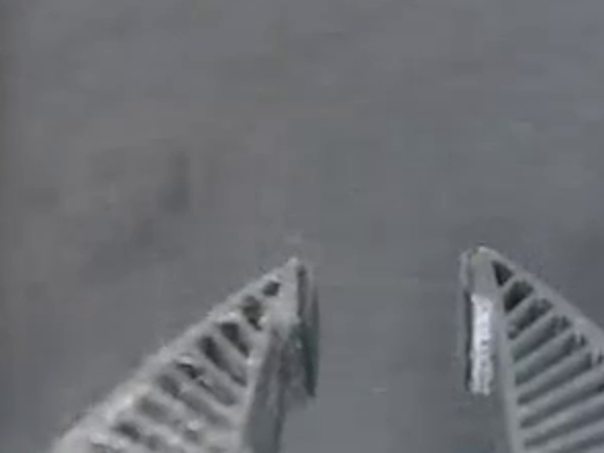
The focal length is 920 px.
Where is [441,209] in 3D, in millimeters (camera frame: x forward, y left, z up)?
(174, -26, 3)

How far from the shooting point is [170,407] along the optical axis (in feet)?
0.344

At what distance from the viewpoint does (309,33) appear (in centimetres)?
18.9

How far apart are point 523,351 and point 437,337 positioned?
0.053m

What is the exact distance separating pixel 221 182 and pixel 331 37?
0.124 feet

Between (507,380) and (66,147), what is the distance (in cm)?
10.9

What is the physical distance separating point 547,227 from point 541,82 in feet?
0.101

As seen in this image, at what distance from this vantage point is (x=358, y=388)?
0.541 ft

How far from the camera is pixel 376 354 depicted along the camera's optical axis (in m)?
0.166

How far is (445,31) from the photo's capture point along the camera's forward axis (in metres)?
0.186

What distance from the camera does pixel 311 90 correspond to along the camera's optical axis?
0.605 ft

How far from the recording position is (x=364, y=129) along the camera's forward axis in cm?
18.1

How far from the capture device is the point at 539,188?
173 mm

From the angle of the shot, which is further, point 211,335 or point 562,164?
point 562,164

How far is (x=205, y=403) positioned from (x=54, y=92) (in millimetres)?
102

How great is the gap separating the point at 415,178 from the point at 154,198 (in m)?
0.050

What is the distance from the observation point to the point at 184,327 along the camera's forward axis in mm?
171

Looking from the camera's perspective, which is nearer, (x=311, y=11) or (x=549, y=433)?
(x=549, y=433)

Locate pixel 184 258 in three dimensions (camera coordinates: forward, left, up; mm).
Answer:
(175, 21, -6)

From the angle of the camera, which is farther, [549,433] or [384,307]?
[384,307]

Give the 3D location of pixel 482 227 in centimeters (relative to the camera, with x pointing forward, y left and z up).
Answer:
(17.2, -3.4, 0.0)
